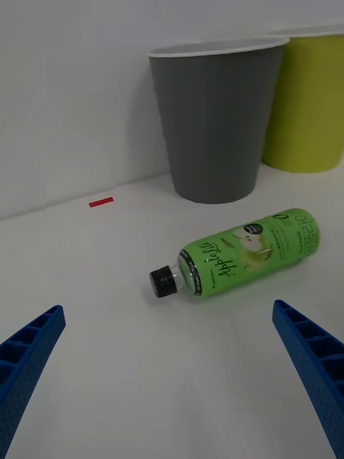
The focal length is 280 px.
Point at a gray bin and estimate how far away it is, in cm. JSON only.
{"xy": [215, 122], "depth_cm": 39.4}
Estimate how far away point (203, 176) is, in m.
0.46
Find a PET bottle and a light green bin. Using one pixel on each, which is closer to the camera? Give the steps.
PET bottle: at (244, 251), depth ≈ 30.5 cm
Light green bin: at (307, 100), depth ≈ 45.6 cm
Depths: 30.5 < 45.6
Answer: PET bottle
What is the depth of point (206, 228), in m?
0.44
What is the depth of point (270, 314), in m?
0.30
